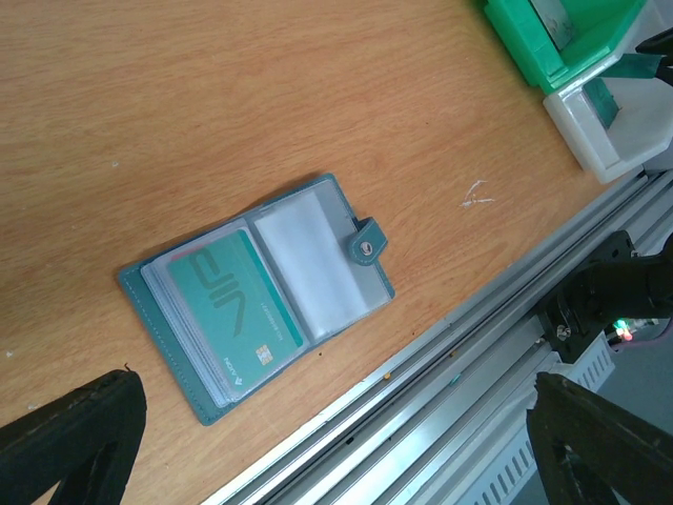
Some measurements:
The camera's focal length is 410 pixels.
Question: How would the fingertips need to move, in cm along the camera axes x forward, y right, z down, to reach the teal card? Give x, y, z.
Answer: (15.2, -6.7, -1.5)

